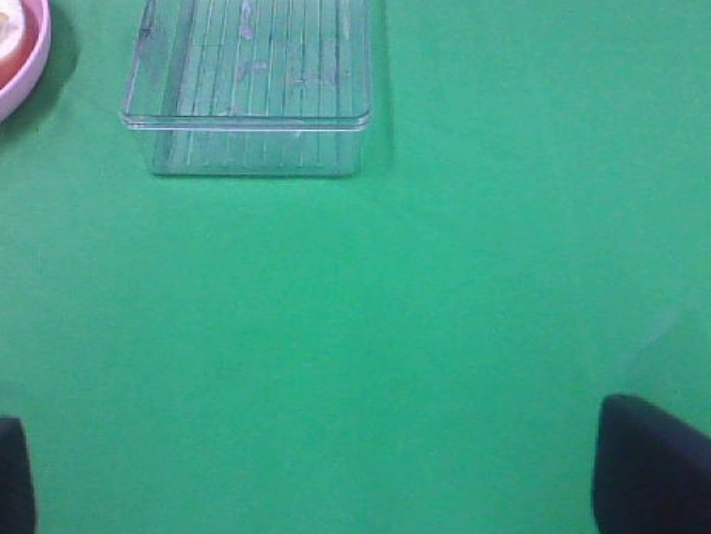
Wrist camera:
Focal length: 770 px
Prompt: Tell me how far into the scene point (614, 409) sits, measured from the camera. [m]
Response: Around 0.116 meters

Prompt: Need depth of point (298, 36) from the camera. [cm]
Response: Around 51.0 centimeters

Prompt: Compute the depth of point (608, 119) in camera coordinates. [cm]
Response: Around 47.5 centimeters

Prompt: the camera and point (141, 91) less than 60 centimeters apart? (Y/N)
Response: Y

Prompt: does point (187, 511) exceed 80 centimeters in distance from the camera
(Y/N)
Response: N

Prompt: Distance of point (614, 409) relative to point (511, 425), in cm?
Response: Around 25.1 centimeters

